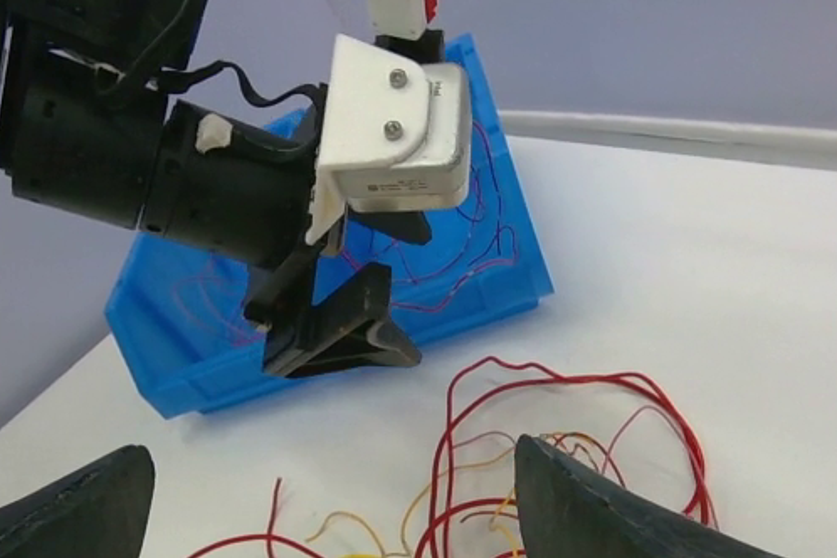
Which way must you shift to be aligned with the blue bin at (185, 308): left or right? left
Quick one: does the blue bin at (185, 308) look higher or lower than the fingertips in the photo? higher
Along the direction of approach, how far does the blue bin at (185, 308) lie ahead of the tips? 32.5 centimeters
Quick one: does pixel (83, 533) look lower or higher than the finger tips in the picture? lower
